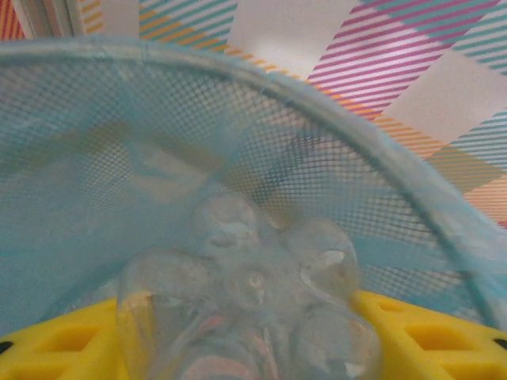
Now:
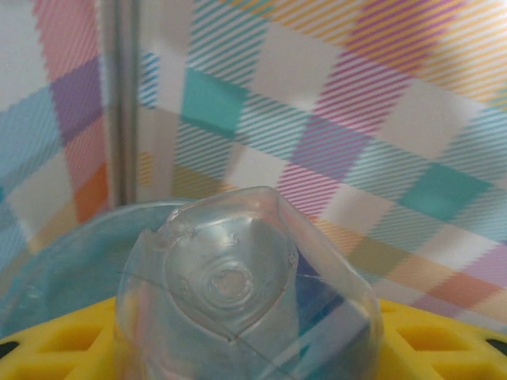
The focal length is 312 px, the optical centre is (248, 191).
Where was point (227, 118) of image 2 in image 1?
out of view
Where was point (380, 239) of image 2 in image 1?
[470, 151]
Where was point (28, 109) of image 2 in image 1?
out of view
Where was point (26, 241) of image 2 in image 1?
out of view
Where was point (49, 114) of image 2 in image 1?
out of view
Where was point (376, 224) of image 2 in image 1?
[477, 127]
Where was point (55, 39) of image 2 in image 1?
out of view
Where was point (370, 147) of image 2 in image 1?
out of view
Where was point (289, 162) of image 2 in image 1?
[360, 2]
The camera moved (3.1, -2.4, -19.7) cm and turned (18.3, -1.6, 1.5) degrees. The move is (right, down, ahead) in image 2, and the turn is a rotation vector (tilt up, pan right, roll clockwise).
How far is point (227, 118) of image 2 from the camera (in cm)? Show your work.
In image 1: out of view, so can't triangulate
Depth by eye ≈ 44.4 cm
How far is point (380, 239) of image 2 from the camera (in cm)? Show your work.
In image 1: (470, 151)
Lens distortion: small
Corrected for the turn = (470, 151) rotated by (-18.3, 1.6, -1.5) degrees = (485, 246)
Parallax in x = 485 − 380 = 105 px
Pixels from centre = 485 − 248 = 237 px
Depth = (focal length × move right − pixels from centre × move ahead) / parallax = (312 × 3.1 − 237 × (-19.7)) / 105 = (967.2 − (-4668.9)) / 105 = 5636.1 / 105 = 53.7 cm
